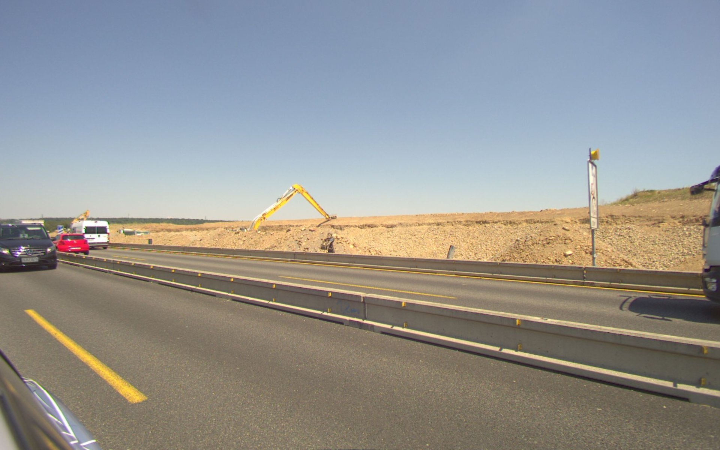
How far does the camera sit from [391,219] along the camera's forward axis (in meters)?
50.6

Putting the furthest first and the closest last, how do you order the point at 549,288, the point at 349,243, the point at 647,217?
1. the point at 647,217
2. the point at 349,243
3. the point at 549,288

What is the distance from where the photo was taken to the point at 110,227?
3278cm

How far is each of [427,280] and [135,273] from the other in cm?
917

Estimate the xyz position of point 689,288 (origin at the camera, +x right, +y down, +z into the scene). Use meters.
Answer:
(7.53, 1.43, 8.40)

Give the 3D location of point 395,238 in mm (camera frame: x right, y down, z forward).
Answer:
(5060, 1743, 46519)

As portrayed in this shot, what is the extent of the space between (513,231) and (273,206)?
30.3 metres

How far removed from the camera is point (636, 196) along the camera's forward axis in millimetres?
54594

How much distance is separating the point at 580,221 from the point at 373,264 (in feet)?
95.5

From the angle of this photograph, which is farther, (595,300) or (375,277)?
(375,277)

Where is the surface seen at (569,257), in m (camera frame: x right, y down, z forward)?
(8.61, 1.31, 14.98)

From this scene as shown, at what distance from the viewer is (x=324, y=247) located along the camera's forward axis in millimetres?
21470

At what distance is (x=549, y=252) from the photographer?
15.5 meters

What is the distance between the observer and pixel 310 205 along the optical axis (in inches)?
2203

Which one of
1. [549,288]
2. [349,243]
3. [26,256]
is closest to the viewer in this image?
[549,288]

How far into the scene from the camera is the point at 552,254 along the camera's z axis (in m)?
15.4

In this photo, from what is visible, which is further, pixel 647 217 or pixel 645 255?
pixel 647 217

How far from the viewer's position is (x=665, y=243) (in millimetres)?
28855

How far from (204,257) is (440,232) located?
1104 inches

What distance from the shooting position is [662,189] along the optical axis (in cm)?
5292

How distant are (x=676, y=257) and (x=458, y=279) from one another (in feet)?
84.8

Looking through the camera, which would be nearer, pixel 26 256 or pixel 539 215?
pixel 26 256

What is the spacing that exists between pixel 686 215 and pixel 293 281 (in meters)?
34.5
